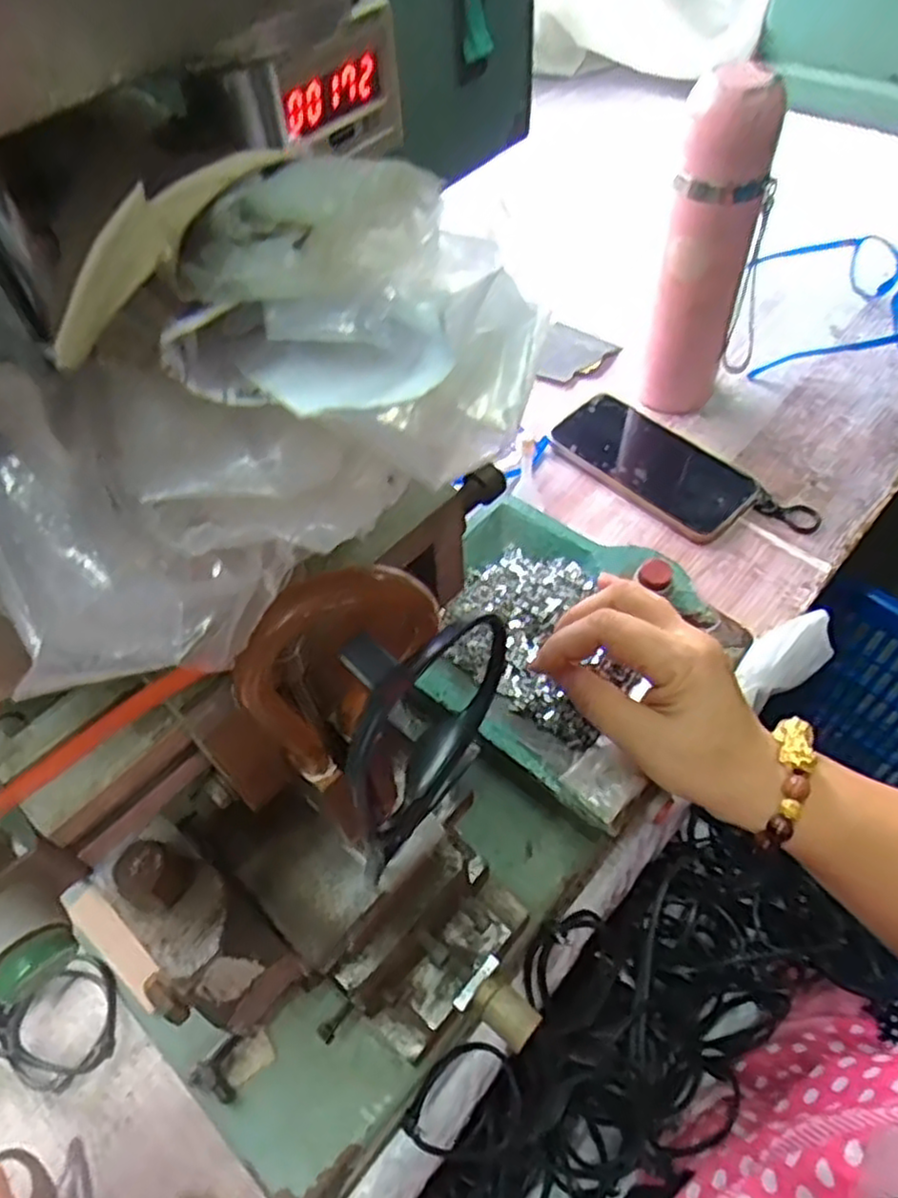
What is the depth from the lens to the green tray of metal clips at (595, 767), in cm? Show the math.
Edge pixels: (509, 497), (736, 662)
Actual size across the view ≈ 16.6 cm
Apparent size = √((736 − 509)² + (662 − 497)²) = 281 px
Focal length ≈ 740 px
Depth = focal length × actual size / apparent size = 740 × 16.6 / 281 = 43.7 cm
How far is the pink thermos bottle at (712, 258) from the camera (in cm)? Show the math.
Edge pixels: (748, 61), (682, 415)
Actual size across the view ≈ 26.8 cm
Apparent size = √((748 − 682)² + (415 − 61)²) = 360 px
Depth = focal length × actual size / apparent size = 740 × 26.8 / 360 = 55.1 cm
